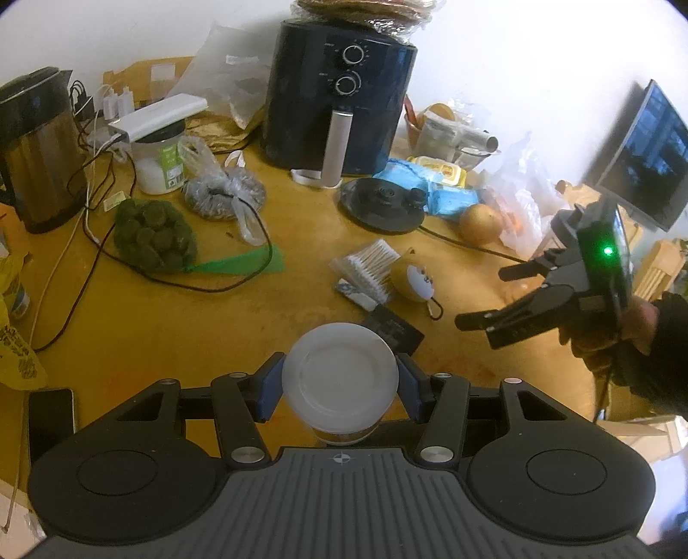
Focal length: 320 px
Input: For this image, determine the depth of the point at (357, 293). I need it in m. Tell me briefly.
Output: Depth: 0.407 metres.
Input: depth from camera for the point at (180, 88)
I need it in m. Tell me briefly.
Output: It's 0.519 metres away.
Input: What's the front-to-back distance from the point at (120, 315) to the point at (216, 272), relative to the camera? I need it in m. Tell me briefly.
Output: The point at (216, 272) is farther by 0.068 metres.
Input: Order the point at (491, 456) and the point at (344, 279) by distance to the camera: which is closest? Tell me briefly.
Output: The point at (491, 456), it seems.
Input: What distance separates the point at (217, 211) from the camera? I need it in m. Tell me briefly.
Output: Depth: 0.443 metres.
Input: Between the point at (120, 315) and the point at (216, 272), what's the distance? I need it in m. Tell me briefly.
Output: They're about 0.138 metres apart.
